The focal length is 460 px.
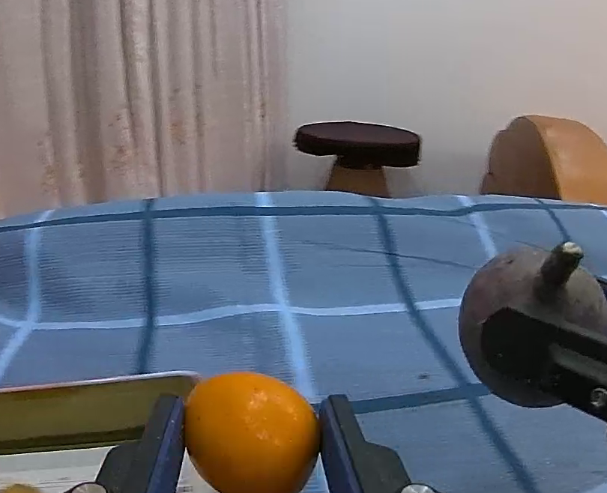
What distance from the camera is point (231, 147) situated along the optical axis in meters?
2.129

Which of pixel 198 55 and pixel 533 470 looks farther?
pixel 198 55

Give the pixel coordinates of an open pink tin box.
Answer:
(49, 410)

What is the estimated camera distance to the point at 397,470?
0.288ft

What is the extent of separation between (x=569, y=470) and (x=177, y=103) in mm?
1717

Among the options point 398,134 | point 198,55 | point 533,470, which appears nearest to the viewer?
point 533,470

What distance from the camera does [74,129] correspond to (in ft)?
3.917

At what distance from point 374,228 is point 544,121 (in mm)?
1339

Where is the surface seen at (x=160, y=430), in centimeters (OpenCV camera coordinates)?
(-3.2, 4.2, 9.5)

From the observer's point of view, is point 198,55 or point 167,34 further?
point 198,55

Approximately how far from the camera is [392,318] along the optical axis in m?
0.352

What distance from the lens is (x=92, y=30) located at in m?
1.147

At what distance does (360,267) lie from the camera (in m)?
0.391

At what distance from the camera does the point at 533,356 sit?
105 mm

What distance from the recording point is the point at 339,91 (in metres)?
2.536

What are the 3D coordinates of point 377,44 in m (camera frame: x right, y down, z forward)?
(0.432, -1.126, 2.384)

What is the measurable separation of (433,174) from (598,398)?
103.05 inches

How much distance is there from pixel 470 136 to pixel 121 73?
1.900 meters
